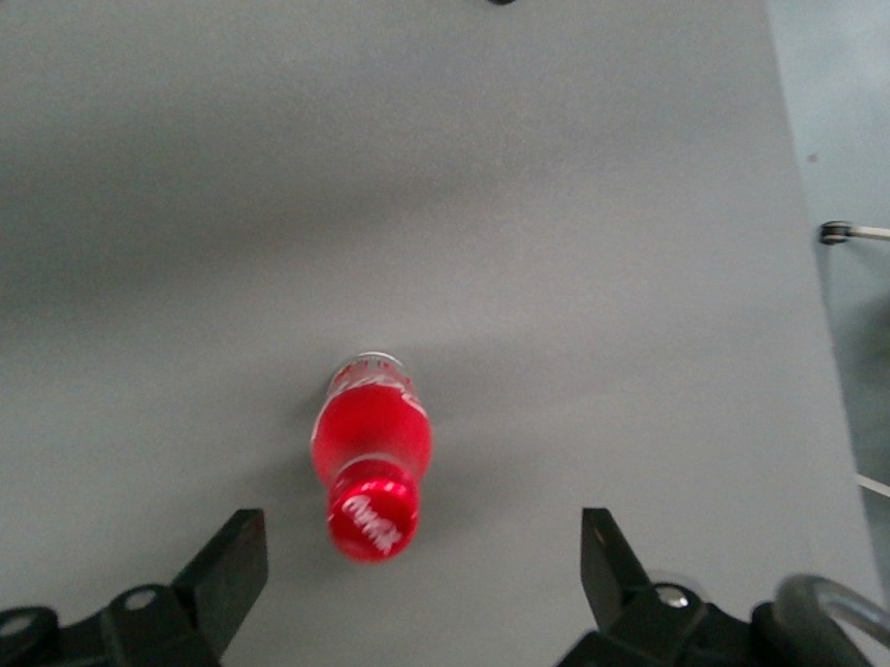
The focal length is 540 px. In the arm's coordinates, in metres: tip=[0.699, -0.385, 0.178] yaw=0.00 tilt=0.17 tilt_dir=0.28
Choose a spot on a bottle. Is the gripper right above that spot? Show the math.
Bottle: pixel (371, 434)
Where the gripper would land: (414, 505)
Error right in the image ~ -0.012 m
Error up in the image ~ 0.012 m
Image right, in the arm's axes = (cos(yaw), sin(yaw)) = (cos(0.00), sin(0.00)) = (1.000, 0.000)
Image up, in the arm's axes = (-sin(yaw), cos(yaw)) = (0.000, 1.000)
Move = error right * image right + error up * image up = -0.012 * (1.000, 0.000) + 0.012 * (0.000, 1.000) = (-0.012, 0.012) m
Target = tip + move = (0.699, -0.385) + (-0.012, 0.012) = (0.687, -0.373) m
Distance to move = sqrt((-0.012)**2 + 0.012**2) = 0.017 m
Lined up (within 0.02 m)? 0.017 < 0.02, so yes
